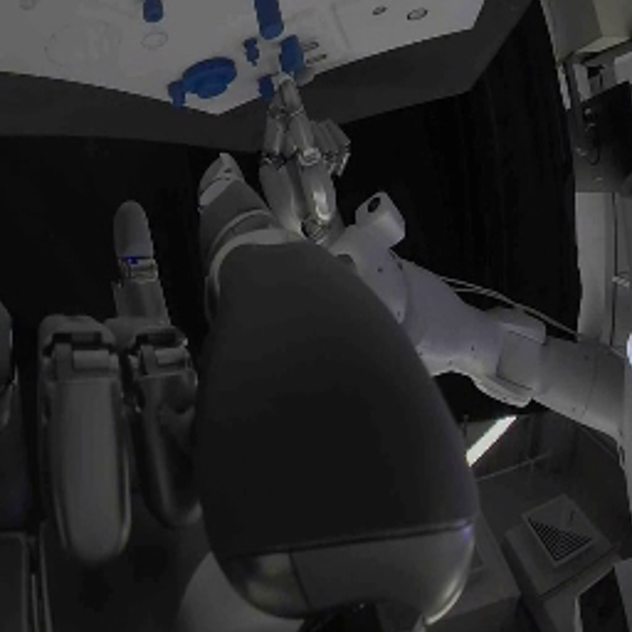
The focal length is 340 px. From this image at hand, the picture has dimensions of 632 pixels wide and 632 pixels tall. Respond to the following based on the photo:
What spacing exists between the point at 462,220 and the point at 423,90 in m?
0.83

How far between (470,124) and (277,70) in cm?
119.2

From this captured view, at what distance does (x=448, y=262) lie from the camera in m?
1.36

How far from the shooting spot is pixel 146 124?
1.373 ft

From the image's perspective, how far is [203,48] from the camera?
0.27m

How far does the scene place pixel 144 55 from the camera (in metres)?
0.24

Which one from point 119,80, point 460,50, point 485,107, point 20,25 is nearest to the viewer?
point 20,25

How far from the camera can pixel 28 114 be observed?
23.3 cm

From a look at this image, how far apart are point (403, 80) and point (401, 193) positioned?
0.78 m

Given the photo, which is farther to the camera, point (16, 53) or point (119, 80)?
point (119, 80)

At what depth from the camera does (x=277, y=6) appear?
179 mm

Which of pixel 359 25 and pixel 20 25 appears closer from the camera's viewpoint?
pixel 20 25

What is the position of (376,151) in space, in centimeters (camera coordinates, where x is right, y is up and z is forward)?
(25.8, 50.4, 126.1)

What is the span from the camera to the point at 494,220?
135.6cm

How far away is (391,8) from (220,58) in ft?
0.59

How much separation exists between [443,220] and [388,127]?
14.47 inches

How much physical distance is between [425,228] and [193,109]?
1097 mm

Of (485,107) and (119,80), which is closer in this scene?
(119,80)

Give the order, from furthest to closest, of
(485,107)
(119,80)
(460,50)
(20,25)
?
(485,107) > (460,50) > (119,80) > (20,25)

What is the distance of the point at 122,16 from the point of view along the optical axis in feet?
0.56

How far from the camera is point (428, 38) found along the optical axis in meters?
0.36

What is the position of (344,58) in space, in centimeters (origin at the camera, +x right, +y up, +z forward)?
(5.1, 25.8, 38.0)

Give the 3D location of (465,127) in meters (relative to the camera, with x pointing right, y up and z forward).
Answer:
(0.653, 0.593, 1.265)
